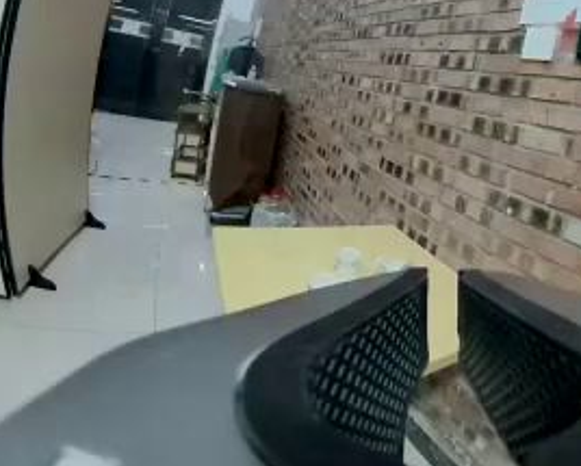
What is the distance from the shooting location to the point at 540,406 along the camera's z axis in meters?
0.072

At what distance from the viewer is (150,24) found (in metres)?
4.892

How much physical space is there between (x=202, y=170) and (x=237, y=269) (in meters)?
2.928

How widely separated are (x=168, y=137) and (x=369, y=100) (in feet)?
13.198

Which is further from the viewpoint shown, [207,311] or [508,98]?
[207,311]

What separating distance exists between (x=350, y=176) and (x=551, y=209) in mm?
1012

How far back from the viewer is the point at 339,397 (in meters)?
0.090

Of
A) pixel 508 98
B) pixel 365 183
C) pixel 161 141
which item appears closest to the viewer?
pixel 508 98

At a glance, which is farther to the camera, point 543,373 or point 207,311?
point 207,311

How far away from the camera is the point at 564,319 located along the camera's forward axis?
66 mm

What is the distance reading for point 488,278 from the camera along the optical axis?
3.81 inches

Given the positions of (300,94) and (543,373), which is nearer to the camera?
(543,373)

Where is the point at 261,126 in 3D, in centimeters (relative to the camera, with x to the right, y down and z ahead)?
(-22.9, -70.8, 231.2)

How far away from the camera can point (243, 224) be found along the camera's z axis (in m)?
2.670

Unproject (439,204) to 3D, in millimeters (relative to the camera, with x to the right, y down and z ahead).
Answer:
(444, -69, 956)

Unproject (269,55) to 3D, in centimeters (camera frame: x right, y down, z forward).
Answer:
(-33.0, -179.9, 327.3)

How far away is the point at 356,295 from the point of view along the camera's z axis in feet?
0.340

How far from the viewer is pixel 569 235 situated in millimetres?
552

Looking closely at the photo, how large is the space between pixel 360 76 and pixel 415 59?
42.3 cm

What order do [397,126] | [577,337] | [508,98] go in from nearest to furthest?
[577,337], [508,98], [397,126]

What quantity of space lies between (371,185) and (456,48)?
2.191 feet

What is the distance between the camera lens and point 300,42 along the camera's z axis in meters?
2.332

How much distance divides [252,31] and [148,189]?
275.1 centimetres
